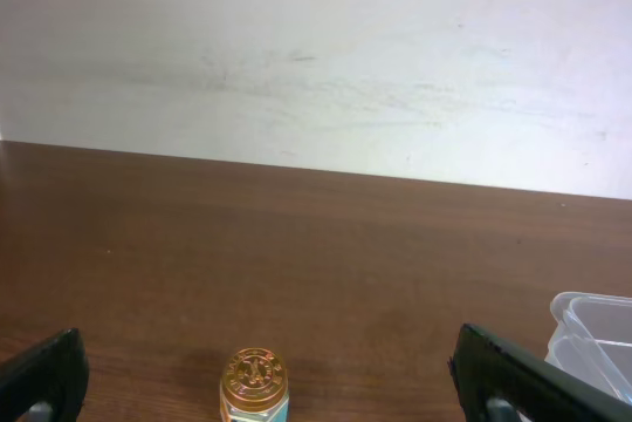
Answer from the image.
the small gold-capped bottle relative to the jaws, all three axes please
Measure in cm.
left by 1.2, then down by 11.5, then forward by 8.3
